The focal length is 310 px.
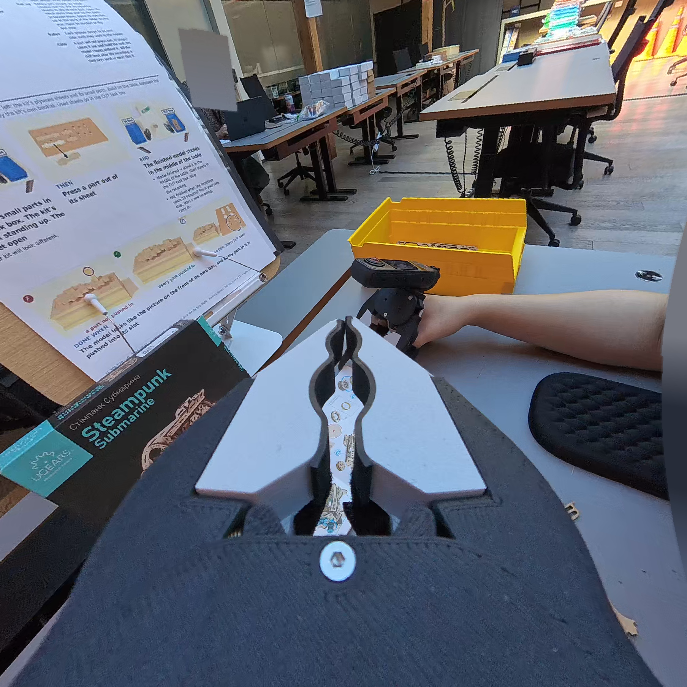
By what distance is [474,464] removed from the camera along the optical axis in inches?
2.70

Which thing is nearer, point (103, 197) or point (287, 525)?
point (287, 525)

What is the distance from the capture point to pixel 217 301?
0.408 m

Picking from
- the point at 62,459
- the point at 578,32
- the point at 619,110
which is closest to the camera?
the point at 62,459

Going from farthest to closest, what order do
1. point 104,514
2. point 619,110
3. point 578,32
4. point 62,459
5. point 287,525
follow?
point 578,32 > point 619,110 > point 104,514 > point 62,459 > point 287,525

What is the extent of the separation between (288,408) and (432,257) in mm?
495

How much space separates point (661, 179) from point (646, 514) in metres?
3.366

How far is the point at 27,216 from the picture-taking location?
28.5 cm

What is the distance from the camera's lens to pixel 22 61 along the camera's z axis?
289 millimetres

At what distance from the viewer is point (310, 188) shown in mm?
3700

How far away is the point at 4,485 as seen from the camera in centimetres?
133.8

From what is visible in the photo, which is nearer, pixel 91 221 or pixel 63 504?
pixel 63 504

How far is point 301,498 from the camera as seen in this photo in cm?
7.2

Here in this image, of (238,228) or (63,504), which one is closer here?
(63,504)

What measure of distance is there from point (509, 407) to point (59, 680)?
432 mm

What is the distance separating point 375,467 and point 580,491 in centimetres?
35.8

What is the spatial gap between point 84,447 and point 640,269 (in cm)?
83.1

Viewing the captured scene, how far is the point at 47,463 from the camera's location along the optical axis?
250 millimetres

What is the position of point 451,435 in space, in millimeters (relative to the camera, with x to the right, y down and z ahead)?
(27, 23, 76)

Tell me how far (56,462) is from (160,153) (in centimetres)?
33.9

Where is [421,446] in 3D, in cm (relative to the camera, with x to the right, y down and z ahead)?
(1.9, 2.5, 7.3)

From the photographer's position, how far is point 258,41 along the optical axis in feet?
15.566

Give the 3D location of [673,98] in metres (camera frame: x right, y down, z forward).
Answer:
(4.187, -3.087, 3.858)
